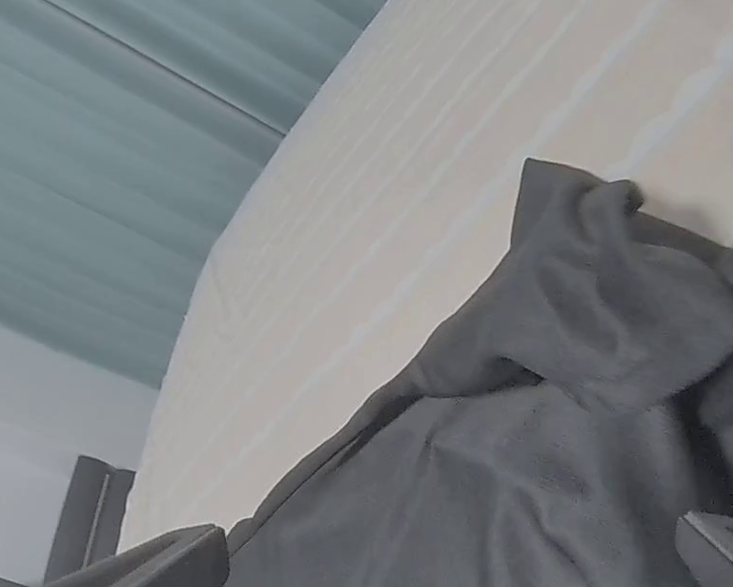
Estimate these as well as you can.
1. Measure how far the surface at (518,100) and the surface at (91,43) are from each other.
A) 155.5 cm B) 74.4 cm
A) 155.5 cm
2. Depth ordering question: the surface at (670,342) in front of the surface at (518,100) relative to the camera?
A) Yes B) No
A) Yes
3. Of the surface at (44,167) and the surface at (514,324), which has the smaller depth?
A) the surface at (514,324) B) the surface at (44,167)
A) the surface at (514,324)
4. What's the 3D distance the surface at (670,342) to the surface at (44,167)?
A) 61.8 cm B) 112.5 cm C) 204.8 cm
C) 204.8 cm
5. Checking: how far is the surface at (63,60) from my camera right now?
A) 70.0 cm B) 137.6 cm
B) 137.6 cm
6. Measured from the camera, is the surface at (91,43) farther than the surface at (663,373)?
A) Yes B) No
A) Yes
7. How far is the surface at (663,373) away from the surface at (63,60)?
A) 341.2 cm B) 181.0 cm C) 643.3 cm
B) 181.0 cm
